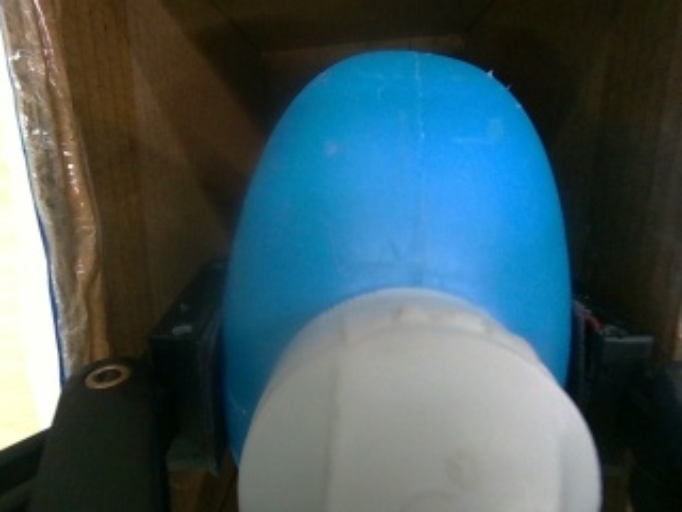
Along the camera's viewing axis, the blue bottle at [401, 214] is 7.1 cm out.
In this image, the depth of the spot at pixel [440, 276] is roughly 7.1 cm.
The z-distance from the camera to the spot at pixel [290, 284] is 7.3 cm.
From the look of it, the spot at pixel [13, 481] is 6.4 cm from the camera.
The actual distance between the blue bottle at [401, 214] and the spot at pixel [290, 284] is close to 2.0 cm.
